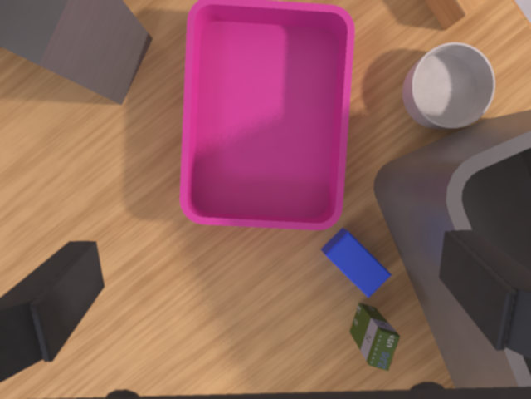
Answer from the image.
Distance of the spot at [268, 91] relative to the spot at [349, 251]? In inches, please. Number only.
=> 6.0
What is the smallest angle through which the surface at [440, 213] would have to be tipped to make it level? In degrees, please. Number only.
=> 90
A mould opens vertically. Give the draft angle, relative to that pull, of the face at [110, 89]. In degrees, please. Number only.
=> 0
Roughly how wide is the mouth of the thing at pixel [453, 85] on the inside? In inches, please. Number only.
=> 2.6
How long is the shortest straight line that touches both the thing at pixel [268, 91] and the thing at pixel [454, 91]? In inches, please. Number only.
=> 2.1
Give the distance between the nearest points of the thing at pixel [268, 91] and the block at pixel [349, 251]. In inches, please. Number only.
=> 0.6
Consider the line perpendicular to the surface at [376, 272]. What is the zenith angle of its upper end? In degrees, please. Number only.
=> 0
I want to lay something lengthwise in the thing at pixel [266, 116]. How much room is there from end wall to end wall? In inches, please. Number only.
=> 6.4
